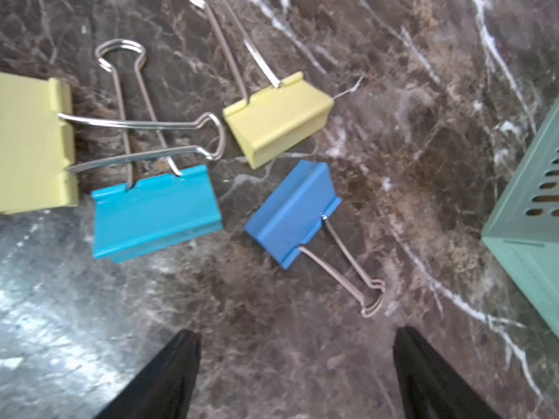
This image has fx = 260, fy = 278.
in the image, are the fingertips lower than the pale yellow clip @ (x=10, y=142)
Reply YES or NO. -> YES.
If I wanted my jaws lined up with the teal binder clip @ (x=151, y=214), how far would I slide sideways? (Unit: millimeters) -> Left: 64 mm.
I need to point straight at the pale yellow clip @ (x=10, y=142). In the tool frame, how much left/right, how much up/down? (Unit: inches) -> Left: 4.3 in, then up: 2.3 in.
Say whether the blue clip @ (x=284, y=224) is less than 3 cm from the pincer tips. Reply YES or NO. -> NO.
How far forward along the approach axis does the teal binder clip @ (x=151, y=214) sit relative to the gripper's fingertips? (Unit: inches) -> ~1.5 in.
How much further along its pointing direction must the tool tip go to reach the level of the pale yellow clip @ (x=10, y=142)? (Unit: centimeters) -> ~3.5 cm.
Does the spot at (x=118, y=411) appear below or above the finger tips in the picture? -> Below.
